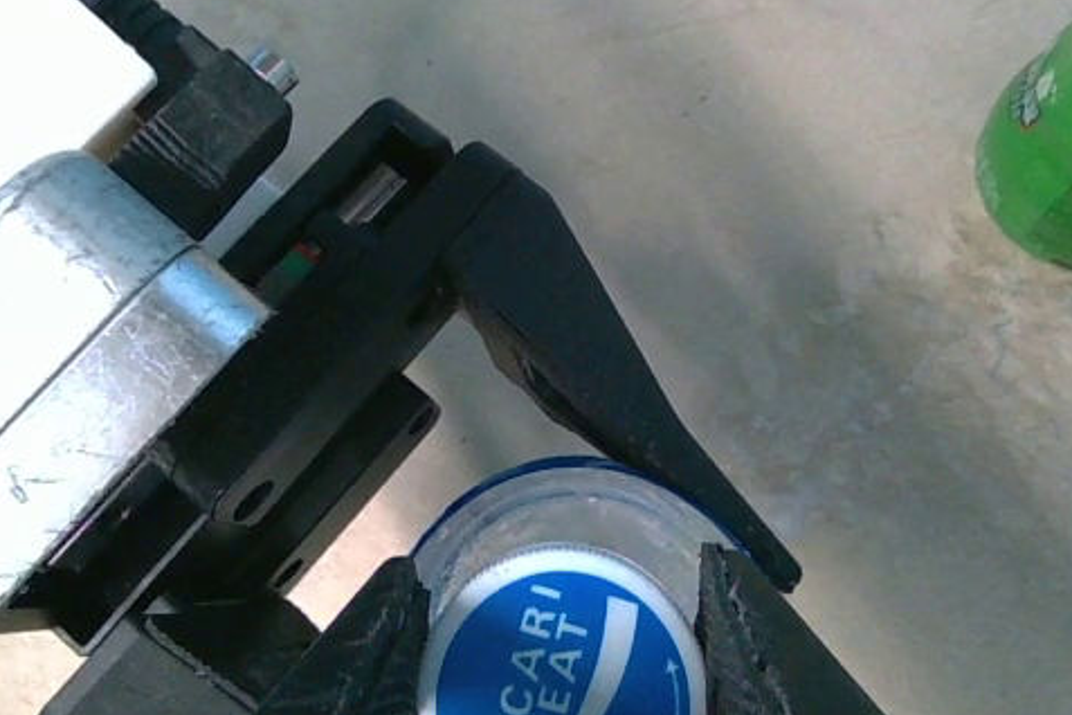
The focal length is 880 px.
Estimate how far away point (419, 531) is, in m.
0.255
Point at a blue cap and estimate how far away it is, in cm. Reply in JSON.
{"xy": [560, 686], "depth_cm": 8.3}
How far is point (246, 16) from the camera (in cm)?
32.8
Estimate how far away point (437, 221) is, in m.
0.137
